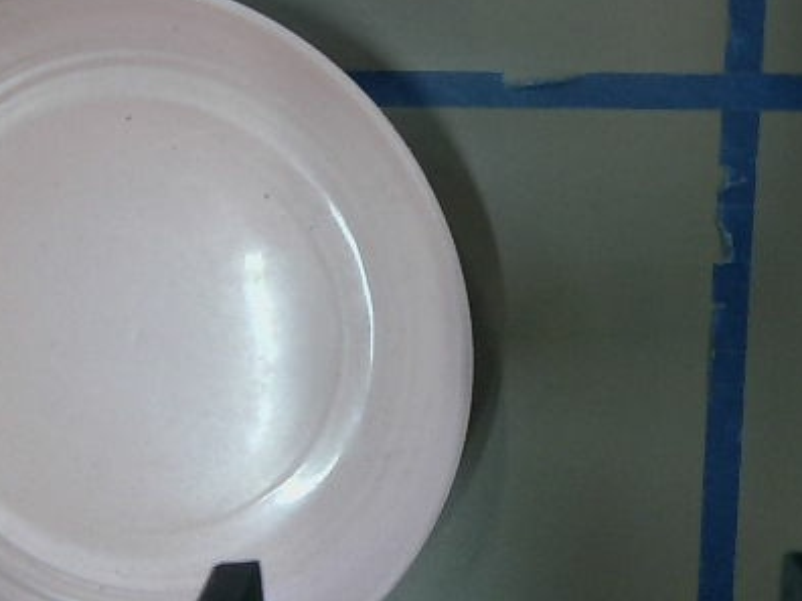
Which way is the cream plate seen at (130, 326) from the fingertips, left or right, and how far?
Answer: left 10.4cm
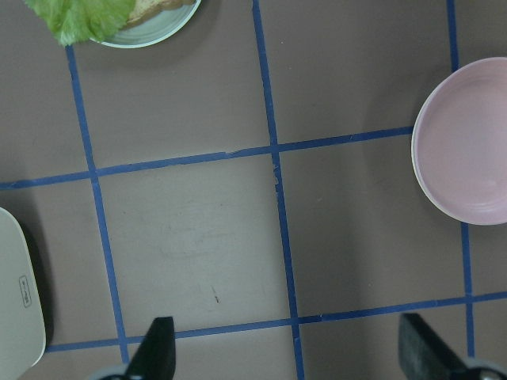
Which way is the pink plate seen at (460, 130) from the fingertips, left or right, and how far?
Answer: right 25.1cm
